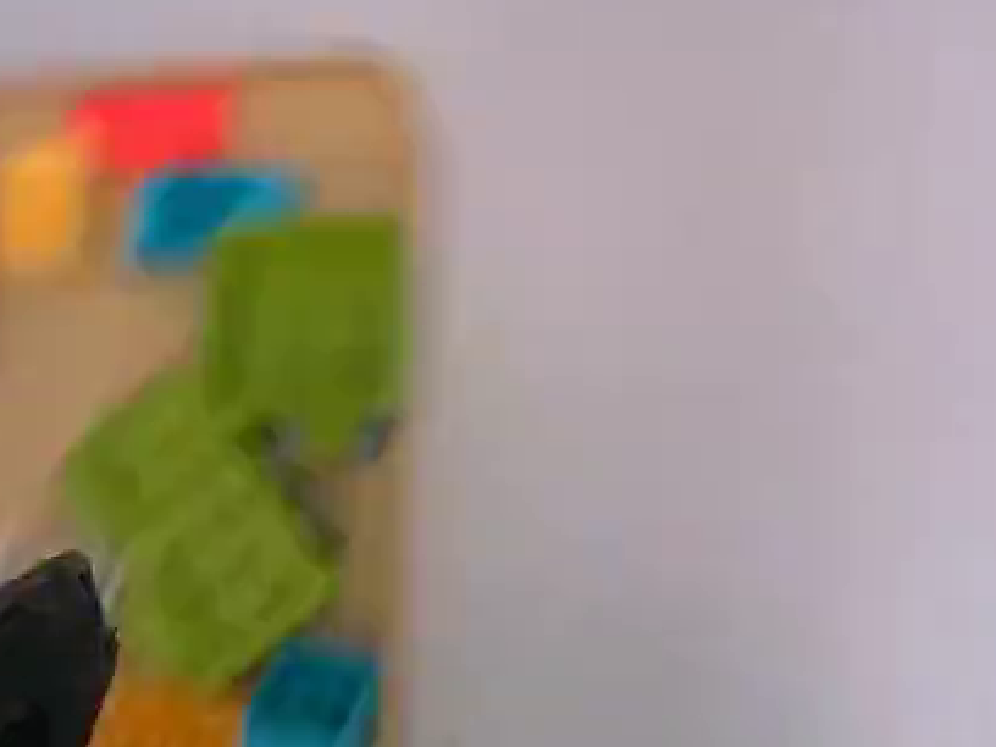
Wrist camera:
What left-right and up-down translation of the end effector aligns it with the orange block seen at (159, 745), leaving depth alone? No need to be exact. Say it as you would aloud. Five inches to the left, then seven inches down
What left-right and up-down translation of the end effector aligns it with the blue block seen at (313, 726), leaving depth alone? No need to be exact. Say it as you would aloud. Three inches to the left, then seven inches down
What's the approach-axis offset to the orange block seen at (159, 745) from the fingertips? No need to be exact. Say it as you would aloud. Four inches
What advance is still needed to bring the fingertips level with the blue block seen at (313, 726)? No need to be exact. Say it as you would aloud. Five inches
